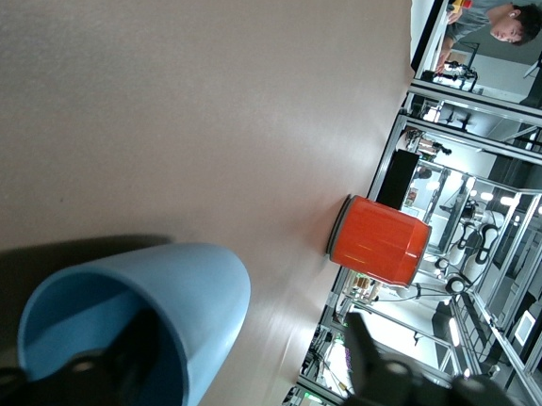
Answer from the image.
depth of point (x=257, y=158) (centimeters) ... 31.2
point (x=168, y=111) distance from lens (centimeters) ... 18.5
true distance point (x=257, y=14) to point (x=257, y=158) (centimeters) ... 11.6
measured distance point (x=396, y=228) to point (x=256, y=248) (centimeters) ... 52.0
